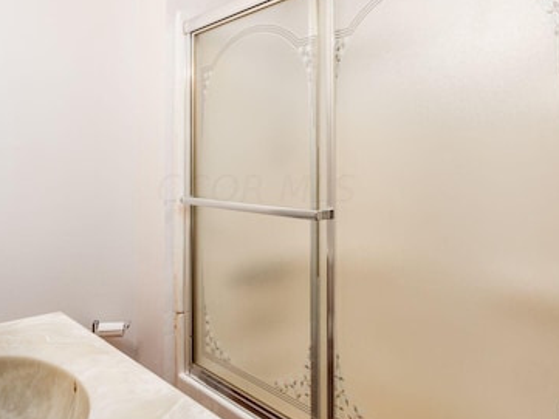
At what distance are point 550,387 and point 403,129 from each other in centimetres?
61

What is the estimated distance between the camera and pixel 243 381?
1660 mm

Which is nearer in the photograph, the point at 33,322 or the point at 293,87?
the point at 33,322

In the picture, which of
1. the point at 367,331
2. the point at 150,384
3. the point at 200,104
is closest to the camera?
the point at 150,384

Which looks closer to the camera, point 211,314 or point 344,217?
point 344,217

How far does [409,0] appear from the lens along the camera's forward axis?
111cm

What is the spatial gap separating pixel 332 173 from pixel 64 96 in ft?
3.73

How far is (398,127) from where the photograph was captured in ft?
3.80

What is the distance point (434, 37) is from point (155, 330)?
147cm

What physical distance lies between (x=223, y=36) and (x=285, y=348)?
110 centimetres

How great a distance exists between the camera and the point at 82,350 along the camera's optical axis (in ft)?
3.33

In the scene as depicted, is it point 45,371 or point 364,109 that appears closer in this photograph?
point 45,371

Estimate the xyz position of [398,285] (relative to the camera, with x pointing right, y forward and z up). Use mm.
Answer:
(289, 1177, -183)

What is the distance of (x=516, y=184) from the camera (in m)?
0.97

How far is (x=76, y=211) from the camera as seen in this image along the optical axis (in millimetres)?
1824

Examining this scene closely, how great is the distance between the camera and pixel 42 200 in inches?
68.5

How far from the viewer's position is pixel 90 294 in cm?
187

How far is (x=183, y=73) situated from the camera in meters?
1.79

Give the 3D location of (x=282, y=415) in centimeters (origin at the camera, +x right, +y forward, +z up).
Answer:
(1, 151, -64)

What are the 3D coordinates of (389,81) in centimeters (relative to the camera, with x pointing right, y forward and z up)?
(27, 117, 32)

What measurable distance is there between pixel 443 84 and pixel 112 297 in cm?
152

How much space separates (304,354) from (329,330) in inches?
5.7

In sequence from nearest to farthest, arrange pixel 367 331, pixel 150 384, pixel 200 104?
pixel 150 384, pixel 367 331, pixel 200 104
